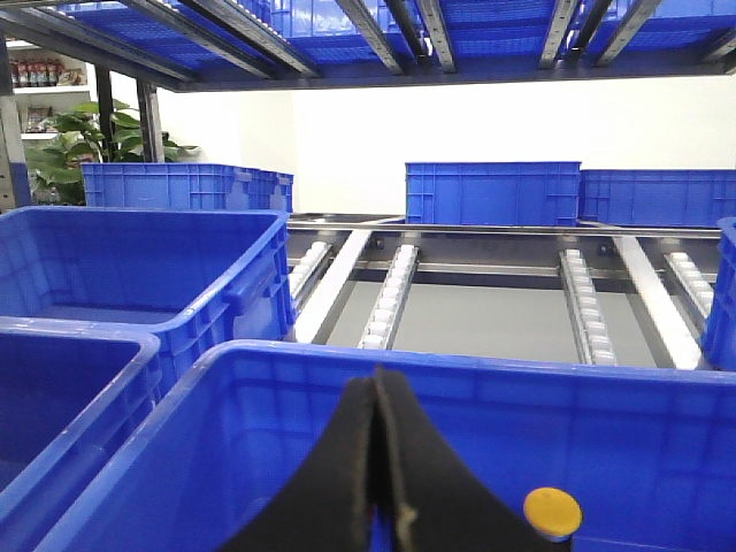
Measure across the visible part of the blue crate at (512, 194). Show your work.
Real span: about 42.3 cm
Edges: (407, 193), (577, 193)
Span in the image = 577 - 407 = 170 px
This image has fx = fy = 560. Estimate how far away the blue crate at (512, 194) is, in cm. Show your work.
Depth = focal length * real span / span in the image = 560 * 42.3 / 170 = 139.3 cm
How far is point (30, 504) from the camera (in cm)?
33.4
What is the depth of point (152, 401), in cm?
46.7
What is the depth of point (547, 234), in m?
1.068
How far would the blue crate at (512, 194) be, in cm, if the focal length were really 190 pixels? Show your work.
Depth = focal length * real span / span in the image = 190 * 42.3 / 170 = 47.3 cm
